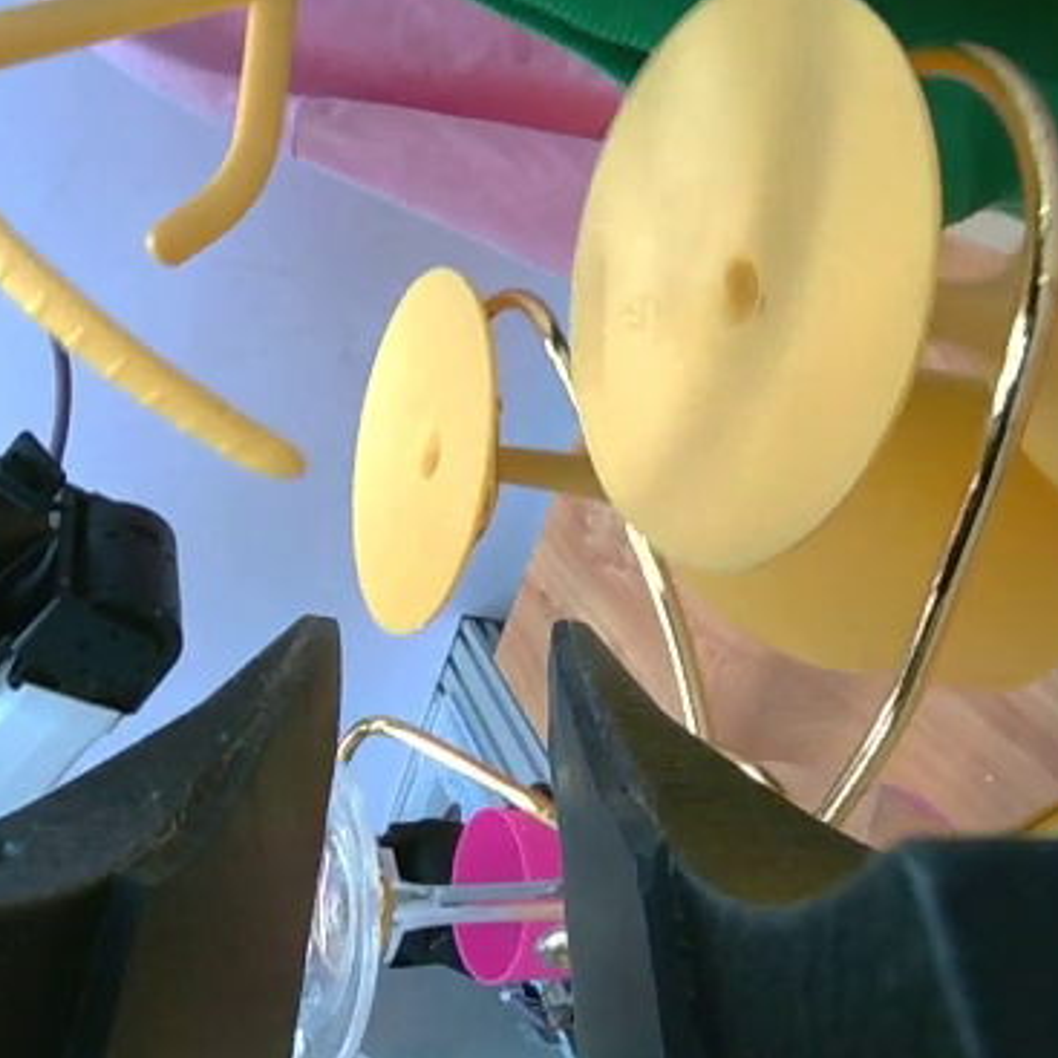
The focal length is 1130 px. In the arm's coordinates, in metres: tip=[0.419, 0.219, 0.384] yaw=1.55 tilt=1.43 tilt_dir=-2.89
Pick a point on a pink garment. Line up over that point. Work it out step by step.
Pink garment: at (425, 102)
Where the gripper would land: (616, 672)
Gap right in the image ≈ -0.220 m
Gap up in the image ≈ 0.309 m
Image right, in the arm's axes = (cos(yaw), sin(yaw)) = (cos(1.55), sin(1.55)) = (0.021, 1.000)
Image up, in the arm's axes = (-sin(yaw), cos(yaw)) = (-1.000, 0.021)
Move = gap right · image right + gap up · image up = -0.220 · (0.021, 1.000) + 0.309 · (-1.000, 0.021) = (-0.314, -0.214) m
Target = tip + move = (0.419, 0.219) + (-0.314, -0.214) = (0.105, 0.005) m
Length of the move = √((-0.314)² + (-0.214)²) = 0.380 m
Lined up to begin with (within 0.02 m)? 0.380 ≥ 0.02, so no
